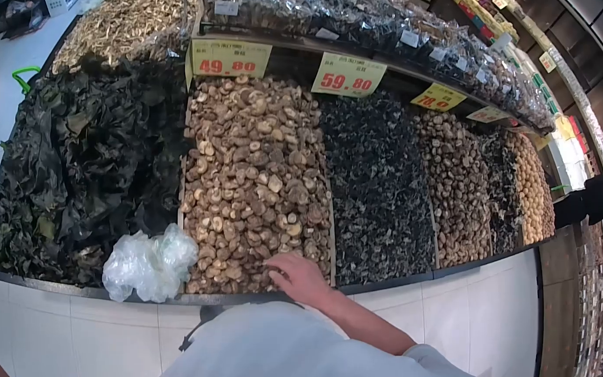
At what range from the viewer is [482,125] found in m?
1.225

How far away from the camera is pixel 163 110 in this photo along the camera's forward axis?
0.669 meters

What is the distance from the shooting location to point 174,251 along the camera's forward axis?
53.1cm

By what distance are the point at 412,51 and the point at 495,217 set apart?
0.848 meters

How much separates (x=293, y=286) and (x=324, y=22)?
2.160 feet

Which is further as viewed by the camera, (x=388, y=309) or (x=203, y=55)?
(x=388, y=309)

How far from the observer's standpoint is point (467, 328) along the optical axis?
1699mm

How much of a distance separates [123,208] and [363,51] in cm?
77.8

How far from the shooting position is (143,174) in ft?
2.002

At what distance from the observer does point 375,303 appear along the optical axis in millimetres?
1636

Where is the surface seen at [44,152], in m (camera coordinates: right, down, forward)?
(-0.569, -0.092, 0.389)

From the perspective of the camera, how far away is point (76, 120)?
41.4cm

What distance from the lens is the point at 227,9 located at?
51.2cm

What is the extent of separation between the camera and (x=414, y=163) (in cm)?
74.6

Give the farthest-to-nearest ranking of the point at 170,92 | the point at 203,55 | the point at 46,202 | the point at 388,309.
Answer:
the point at 388,309 > the point at 170,92 > the point at 203,55 > the point at 46,202

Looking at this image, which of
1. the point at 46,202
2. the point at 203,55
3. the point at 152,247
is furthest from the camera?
the point at 203,55

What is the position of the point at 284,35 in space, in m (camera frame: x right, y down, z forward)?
(-0.035, -0.415, 0.644)

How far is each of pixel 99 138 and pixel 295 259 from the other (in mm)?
532

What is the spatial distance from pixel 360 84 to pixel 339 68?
0.336 feet

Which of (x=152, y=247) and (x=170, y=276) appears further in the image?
(x=152, y=247)

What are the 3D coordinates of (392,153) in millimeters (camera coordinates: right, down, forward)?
(265, -100, 745)

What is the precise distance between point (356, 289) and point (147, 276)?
0.565m

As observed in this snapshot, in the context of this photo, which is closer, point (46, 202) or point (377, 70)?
point (46, 202)
